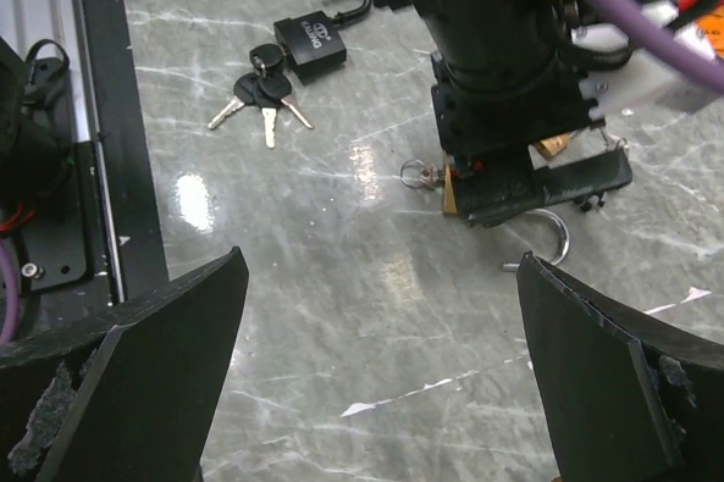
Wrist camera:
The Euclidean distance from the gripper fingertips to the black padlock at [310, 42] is 32 centimetres.
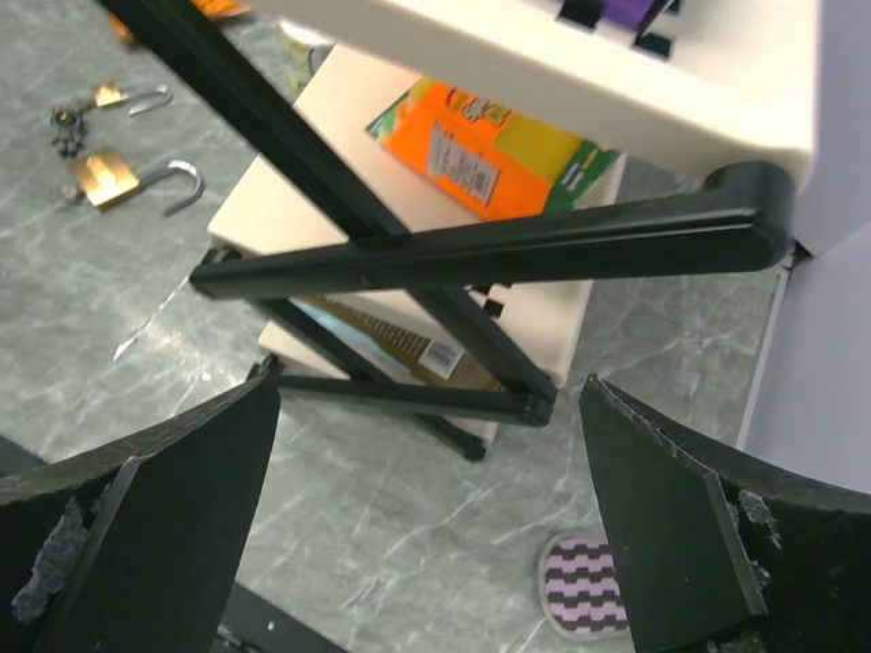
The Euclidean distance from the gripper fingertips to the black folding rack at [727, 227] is 9 centimetres.
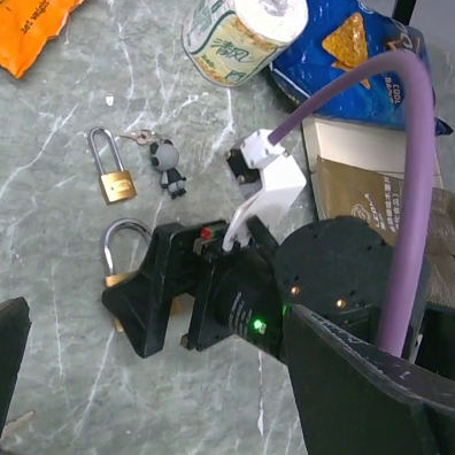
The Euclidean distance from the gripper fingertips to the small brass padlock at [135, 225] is 29 centimetres.
